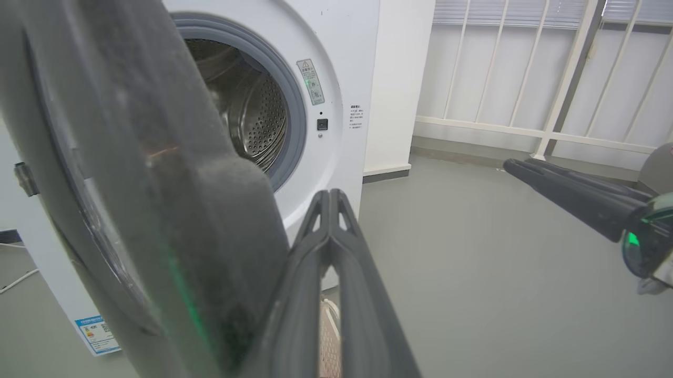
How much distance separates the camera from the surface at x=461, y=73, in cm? The range from the camera to the surface at x=461, y=73 is 150.3 cm.
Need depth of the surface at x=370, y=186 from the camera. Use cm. The depth of the surface at x=370, y=186 is 131.7 cm.
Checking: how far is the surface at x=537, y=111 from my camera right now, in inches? From where the picture was taken, the surface at x=537, y=111 is about 55.1 in away.
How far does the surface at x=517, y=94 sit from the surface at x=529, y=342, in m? The 3D distance between the surface at x=529, y=342 and the surface at x=517, y=94 comes to 1.317 m.
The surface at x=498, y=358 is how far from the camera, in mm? Relative to the camera, the surface at x=498, y=358 sits at a depth of 569 mm.
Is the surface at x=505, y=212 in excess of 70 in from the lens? No.
